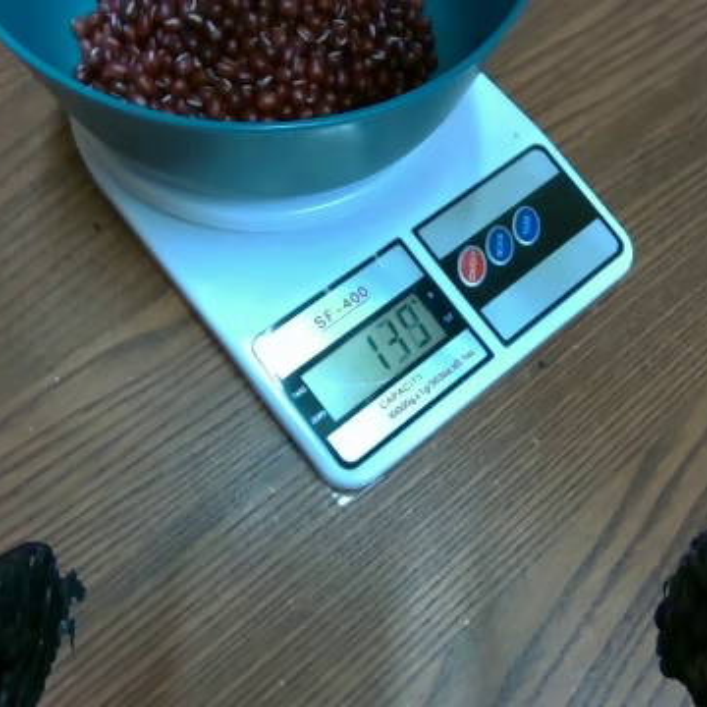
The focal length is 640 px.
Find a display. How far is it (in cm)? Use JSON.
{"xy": [395, 340], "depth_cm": 22.6}
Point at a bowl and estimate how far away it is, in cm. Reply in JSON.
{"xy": [293, 158], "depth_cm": 16.9}
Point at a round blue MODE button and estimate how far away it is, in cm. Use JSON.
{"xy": [525, 217], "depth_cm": 24.6}
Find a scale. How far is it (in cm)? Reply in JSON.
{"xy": [378, 291], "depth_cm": 22.9}
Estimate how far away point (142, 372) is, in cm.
23.2
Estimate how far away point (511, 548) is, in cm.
22.4
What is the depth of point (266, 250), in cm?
22.8
